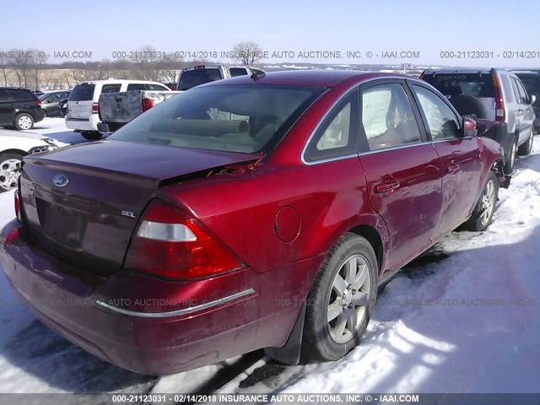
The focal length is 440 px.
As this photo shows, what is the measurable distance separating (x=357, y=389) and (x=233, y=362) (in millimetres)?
749

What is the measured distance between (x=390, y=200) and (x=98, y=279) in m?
1.82

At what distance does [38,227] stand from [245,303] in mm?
1299

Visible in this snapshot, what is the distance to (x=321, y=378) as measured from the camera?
2480 mm

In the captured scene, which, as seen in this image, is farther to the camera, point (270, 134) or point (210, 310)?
point (270, 134)

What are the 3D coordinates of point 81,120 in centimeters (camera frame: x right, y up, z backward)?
(-539, 235, -1269)

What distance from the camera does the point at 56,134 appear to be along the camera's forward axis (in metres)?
14.6

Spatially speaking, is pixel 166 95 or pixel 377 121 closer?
pixel 377 121

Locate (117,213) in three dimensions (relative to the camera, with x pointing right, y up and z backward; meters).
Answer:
(-0.68, -0.05, -1.98)

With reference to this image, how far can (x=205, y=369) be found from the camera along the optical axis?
2.61 metres

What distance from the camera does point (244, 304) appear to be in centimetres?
204

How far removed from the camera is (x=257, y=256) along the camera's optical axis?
6.73ft

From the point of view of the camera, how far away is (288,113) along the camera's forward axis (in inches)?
104

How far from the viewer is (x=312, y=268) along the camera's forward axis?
2334mm

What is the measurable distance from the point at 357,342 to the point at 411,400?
549 millimetres

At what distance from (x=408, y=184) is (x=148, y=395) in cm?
210

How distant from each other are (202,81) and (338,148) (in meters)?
11.4

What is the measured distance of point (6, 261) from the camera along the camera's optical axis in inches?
100

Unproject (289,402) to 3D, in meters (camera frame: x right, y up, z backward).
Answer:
(0.10, -1.04, -2.30)

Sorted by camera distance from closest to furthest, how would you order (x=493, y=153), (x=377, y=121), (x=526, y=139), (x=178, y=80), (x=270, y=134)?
(x=270, y=134)
(x=377, y=121)
(x=493, y=153)
(x=526, y=139)
(x=178, y=80)

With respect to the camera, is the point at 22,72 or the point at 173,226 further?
the point at 22,72

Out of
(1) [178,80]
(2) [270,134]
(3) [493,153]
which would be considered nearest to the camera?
(2) [270,134]

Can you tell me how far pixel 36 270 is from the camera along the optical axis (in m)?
2.27
